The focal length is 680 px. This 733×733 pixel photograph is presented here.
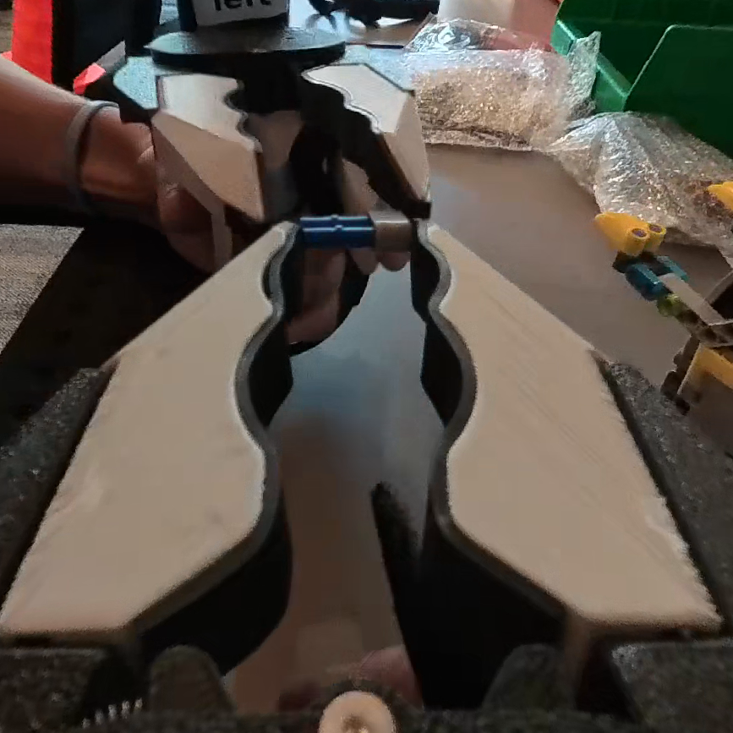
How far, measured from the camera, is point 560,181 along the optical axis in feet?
1.56

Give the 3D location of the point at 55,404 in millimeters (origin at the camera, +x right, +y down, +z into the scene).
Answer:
(-40, 4, 89)

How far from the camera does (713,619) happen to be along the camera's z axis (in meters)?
0.07

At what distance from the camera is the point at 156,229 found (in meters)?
0.37

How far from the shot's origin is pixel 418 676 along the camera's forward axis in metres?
0.22

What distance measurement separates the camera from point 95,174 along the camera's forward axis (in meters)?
0.35

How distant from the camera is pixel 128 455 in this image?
0.268 ft

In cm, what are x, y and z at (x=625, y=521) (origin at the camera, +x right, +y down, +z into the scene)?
(2.7, 1.6, 7.5)

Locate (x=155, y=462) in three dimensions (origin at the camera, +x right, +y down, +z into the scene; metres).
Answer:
(-0.025, 0.010, 0.081)

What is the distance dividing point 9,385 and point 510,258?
0.27m

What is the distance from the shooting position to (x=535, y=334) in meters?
0.10

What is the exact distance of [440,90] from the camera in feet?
1.69

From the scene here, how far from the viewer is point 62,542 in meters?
0.07
